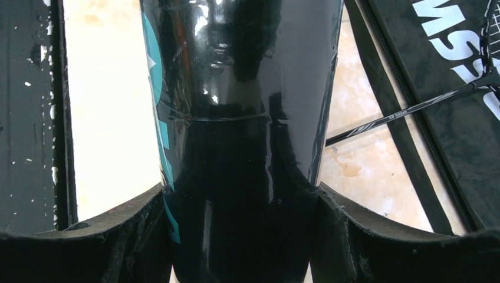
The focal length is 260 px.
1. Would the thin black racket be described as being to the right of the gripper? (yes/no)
Yes
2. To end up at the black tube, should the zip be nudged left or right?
Left
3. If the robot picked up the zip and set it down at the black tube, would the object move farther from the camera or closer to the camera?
Closer
